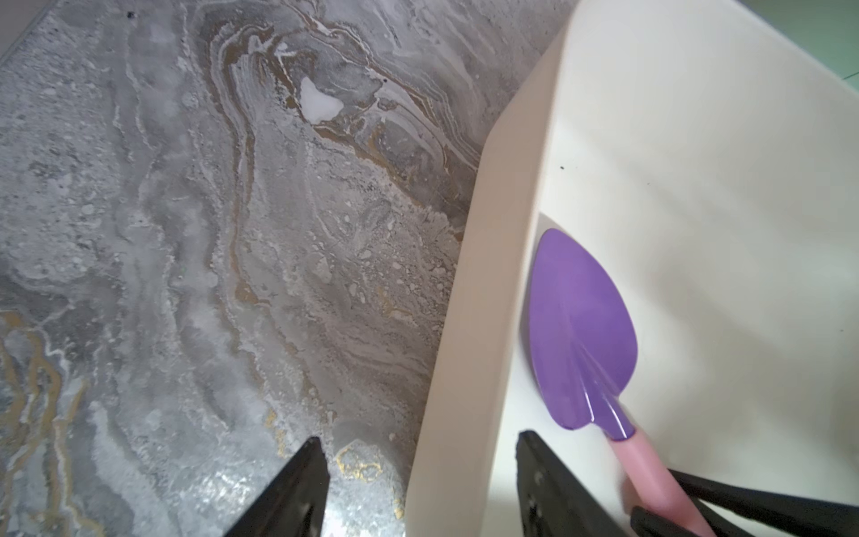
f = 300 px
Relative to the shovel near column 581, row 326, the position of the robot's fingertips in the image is lower.
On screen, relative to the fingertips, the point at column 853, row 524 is lower.
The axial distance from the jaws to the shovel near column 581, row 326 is 72 millimetres.
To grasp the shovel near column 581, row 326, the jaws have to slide right.
